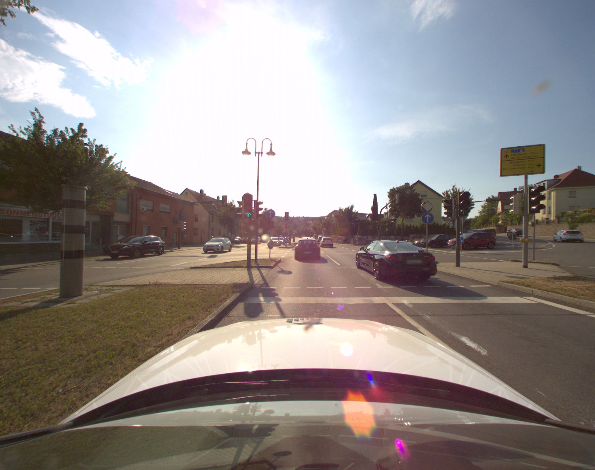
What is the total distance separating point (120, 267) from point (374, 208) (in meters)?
60.9

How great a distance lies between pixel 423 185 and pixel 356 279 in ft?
168

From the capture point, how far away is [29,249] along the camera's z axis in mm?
15871

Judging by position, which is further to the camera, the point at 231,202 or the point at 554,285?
the point at 231,202

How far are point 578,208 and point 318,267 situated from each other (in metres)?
55.2

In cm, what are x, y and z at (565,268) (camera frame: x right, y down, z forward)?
(1112, 145, 938)

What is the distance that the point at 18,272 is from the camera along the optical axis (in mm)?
9681

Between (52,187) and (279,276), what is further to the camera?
(52,187)

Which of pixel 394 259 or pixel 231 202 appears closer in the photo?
pixel 394 259

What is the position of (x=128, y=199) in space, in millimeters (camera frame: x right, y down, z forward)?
(-19265, -3777, 24767)

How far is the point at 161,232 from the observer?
30.2 meters

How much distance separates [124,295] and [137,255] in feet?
42.9

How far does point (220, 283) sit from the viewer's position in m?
6.62

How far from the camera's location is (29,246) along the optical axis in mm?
15914

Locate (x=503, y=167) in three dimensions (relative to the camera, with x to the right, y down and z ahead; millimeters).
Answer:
(9005, -2923, 9947)

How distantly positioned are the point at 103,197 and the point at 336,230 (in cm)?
4592

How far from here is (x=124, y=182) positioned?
55.7 ft

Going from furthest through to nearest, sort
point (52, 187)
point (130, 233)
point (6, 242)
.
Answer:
point (130, 233) → point (6, 242) → point (52, 187)

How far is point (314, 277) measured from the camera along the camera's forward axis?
8.27 meters

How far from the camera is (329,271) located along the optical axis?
9.51 m

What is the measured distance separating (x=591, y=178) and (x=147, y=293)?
68.4m

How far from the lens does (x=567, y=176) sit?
42.7 meters

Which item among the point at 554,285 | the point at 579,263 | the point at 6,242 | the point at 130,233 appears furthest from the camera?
the point at 130,233
